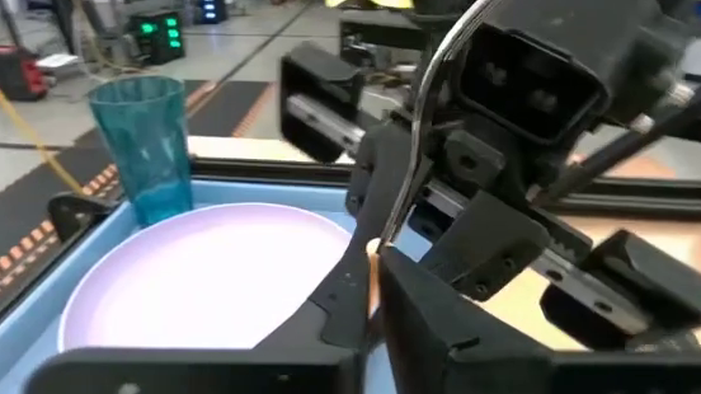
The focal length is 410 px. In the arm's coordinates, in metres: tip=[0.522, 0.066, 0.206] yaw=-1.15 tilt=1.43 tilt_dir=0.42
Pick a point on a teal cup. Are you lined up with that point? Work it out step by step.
Teal cup: pixel (153, 146)
Going straight down, the gripper lands: below the picture
Gap right in the picture ≈ -0.188 m
Gap up in the picture ≈ 0.289 m
Picture right, in the arm's axes = (cos(yaw), sin(yaw)) = (cos(-1.15), sin(-1.15)) = (0.408, -0.913)
Picture up, in the arm's axes = (-sin(yaw), cos(yaw)) = (0.913, 0.408)
Move = gap right * picture right + gap up * picture up = -0.188 * (0.408, -0.913) + 0.289 * (0.913, 0.408) = (0.187, 0.290) m
Goal = tip + move = (0.522, 0.066) + (0.187, 0.290) = (0.709, 0.356) m
Length of the move = sqrt(0.187^2 + 0.290^2) = 0.345 m
Lined up (within 0.02 m)? 0.345 >= 0.02, so no
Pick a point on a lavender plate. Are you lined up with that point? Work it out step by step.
Lavender plate: pixel (216, 273)
Going straight down, the gripper lands: below the picture
Gap right in the picture ≈ -0.126 m
Gap up in the picture ≈ 0.227 m
Picture right, in the arm's axes = (cos(yaw), sin(yaw)) = (cos(-1.15), sin(-1.15)) = (0.408, -0.913)
Picture up, in the arm's axes = (-sin(yaw), cos(yaw)) = (0.913, 0.408)
Move = gap right * picture right + gap up * picture up = -0.126 * (0.408, -0.913) + 0.227 * (0.913, 0.408) = (0.156, 0.208) m
Goal = tip + move = (0.522, 0.066) + (0.156, 0.208) = (0.678, 0.274) m
Length of the move = sqrt(0.156^2 + 0.208^2) = 0.260 m
Lined up (within 0.02 m)? 0.260 >= 0.02, so no
